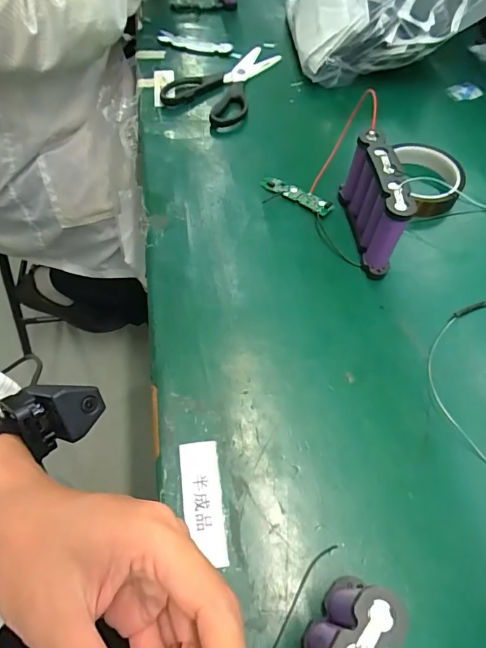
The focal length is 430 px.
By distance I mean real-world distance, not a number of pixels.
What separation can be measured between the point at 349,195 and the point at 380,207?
0.267 ft

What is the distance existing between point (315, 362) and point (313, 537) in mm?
132

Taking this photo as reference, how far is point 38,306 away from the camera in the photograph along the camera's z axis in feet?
3.40

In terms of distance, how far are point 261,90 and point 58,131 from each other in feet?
1.10

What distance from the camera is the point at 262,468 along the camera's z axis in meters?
0.31

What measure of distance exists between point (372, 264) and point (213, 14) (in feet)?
1.82

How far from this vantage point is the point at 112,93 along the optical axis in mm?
694

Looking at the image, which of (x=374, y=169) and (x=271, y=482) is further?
(x=374, y=169)

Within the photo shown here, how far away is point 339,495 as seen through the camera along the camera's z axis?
0.30m

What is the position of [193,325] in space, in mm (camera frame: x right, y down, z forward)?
(-42, 1, 369)

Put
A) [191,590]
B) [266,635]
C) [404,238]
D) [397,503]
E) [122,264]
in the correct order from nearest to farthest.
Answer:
[191,590] < [266,635] < [397,503] < [404,238] < [122,264]

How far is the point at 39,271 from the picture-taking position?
952 mm

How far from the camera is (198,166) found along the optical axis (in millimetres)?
485

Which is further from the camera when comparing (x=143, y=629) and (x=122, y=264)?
(x=122, y=264)

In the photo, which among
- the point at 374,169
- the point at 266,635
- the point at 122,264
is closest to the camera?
the point at 266,635

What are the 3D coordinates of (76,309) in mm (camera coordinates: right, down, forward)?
(-385, -34, 995)

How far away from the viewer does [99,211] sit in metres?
0.75

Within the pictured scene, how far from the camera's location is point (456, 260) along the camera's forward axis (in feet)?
1.48

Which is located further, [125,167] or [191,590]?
[125,167]

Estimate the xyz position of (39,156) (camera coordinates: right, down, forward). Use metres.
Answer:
(-0.336, -0.276, 0.708)

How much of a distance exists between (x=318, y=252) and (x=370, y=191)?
0.07 metres

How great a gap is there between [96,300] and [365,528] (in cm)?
79.8

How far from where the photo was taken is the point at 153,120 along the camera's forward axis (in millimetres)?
538
